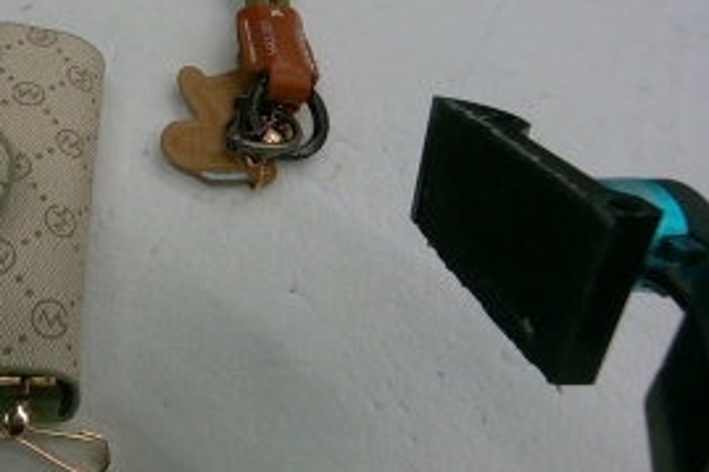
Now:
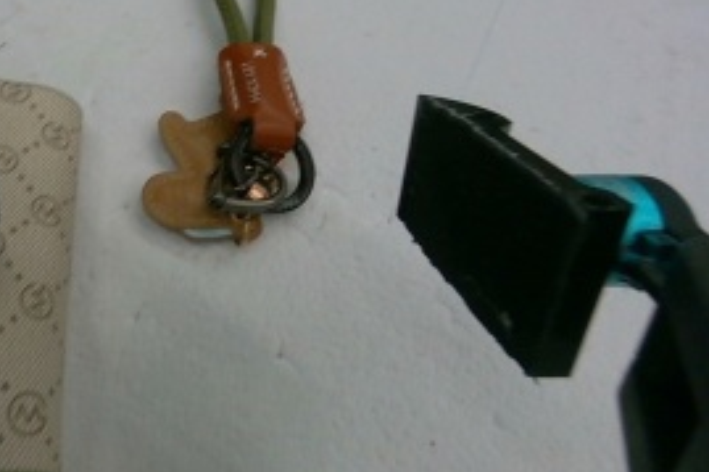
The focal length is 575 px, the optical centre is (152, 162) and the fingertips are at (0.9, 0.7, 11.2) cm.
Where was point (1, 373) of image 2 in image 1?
[25, 280]
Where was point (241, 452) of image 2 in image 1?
[253, 375]
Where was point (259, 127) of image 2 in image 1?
[275, 79]
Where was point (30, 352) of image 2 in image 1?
[53, 264]
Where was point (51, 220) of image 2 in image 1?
[74, 151]
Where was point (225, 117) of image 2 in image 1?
[242, 71]
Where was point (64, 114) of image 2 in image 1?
[88, 60]
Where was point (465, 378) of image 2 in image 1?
[473, 316]
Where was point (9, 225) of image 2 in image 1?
[33, 152]
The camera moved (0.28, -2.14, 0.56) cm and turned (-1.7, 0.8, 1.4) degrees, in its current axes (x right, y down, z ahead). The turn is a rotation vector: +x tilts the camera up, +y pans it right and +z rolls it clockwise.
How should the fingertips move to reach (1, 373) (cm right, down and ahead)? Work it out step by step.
Match in image 1: (25, 280)
Lens distortion: small
With the camera's turn undone = (25, 280) rotated by (1.7, -0.8, -1.4) degrees = (20, 266)
Parallax in y = 266 - 373 = -107 px
Pixels from centre = 266 - 162 = 104 px
Depth = (focal length * move down - pixels from centre * move ahead) / parallax = (575 * (-2.14) - 104 * 0.56) / (-107) = (-1230.5 - 58.24) / (-107) = -1288.74 / (-107) = 12.0 cm
Right of the camera = (x - centre x) * depth / focal length = (1 - 152) * 12.0 / 575 = -3.2 cm
Down from the camera = (y - centre y) * depth / focal length = (373 - 162) * 12.0 / 575 = 4.4 cm
From the fingertips = (right, down, depth) - fingertips = (-3.2, 4.4, 12.0) - (0.9, 0.7, 11.2) = (-4.1, 3.7, 0.8) cm
Between the fingers? no
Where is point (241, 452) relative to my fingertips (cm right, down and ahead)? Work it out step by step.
Match in image 1: (253, 375)
Lens distortion: small
With the camera's turn undone = (253, 375) rotated by (1.7, -0.8, -1.4) degrees = (249, 353)
Parallax in y = 353 - 452 = -99 px
Pixels from centre = 353 - 162 = 191 px
Depth = (focal length * move down - pixels from centre * move ahead) / parallax = (575 * (-2.14) - 191 * 0.56) / (-99) = (-1230.5 - 106.96) / (-99) = -1337.46 / (-99) = 13.5 cm
Right of the camera = (x - centre x) * depth / focal length = (241 - 152) * 13.5 / 575 = 2.1 cm
Down from the camera = (y - centre y) * depth / focal length = (452 - 162) * 13.5 / 575 = 6.8 cm
From the fingertips = (right, down, depth) - fingertips = (2.1, 6.8, 13.5) - (0.9, 0.7, 11.2) = (1.2, 6.1, 2.3) cm
Between the fingers? no
